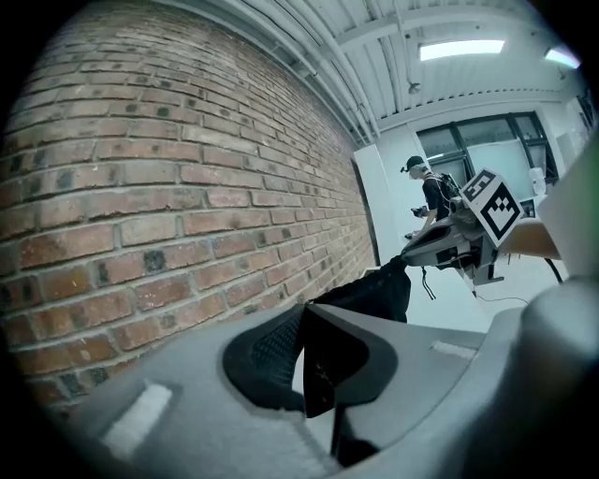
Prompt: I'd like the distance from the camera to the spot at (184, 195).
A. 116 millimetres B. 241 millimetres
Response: B. 241 millimetres

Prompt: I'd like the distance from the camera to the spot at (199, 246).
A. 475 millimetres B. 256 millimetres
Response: B. 256 millimetres

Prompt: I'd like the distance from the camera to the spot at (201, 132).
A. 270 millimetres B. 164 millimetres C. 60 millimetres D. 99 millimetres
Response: A. 270 millimetres

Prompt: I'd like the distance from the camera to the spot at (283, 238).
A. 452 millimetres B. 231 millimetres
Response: A. 452 millimetres

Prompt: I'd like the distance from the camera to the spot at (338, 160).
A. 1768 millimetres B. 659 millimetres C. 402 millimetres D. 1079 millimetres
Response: D. 1079 millimetres

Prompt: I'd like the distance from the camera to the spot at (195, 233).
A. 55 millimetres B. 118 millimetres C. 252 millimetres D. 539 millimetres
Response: C. 252 millimetres

